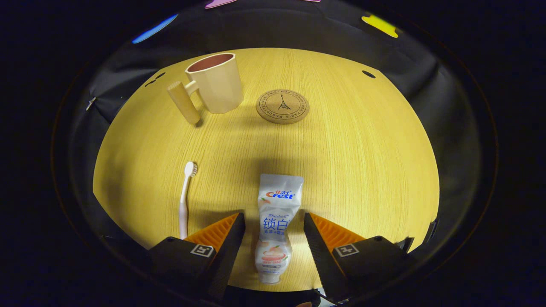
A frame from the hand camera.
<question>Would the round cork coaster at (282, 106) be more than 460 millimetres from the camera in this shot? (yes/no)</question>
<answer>no</answer>
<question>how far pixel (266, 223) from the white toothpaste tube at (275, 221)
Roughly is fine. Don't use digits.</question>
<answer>nine millimetres</answer>
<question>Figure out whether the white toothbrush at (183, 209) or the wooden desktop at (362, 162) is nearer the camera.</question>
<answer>the white toothbrush</answer>
